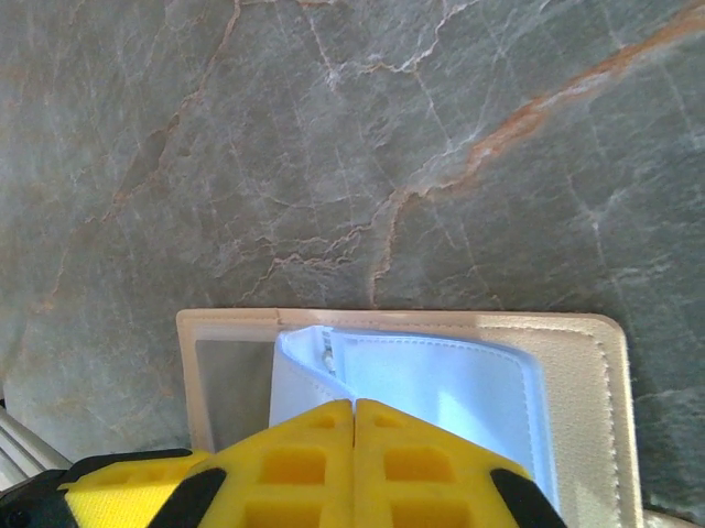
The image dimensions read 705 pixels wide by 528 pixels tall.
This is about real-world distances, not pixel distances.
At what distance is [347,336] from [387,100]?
0.067 meters

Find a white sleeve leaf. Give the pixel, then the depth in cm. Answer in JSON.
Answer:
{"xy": [441, 380], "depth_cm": 11.0}

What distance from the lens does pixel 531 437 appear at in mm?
97

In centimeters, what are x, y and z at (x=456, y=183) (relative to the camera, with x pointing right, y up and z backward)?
(2.4, 1.9, -10.4)

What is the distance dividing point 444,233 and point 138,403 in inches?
8.28

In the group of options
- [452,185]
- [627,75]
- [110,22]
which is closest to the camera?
[627,75]

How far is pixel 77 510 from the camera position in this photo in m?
0.132

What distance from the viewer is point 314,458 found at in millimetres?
72

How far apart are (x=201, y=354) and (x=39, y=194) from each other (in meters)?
0.207

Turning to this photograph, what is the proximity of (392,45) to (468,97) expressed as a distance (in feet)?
0.086

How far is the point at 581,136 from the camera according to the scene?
8.6cm

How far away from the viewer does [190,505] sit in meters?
0.056

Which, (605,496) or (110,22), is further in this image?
(110,22)

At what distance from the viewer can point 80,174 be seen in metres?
0.245

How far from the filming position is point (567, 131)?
3.43 inches

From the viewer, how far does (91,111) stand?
0.742 feet

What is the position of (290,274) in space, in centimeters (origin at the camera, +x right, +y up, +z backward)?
(-2.2, -0.5, -14.5)

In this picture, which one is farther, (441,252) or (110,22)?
(110,22)
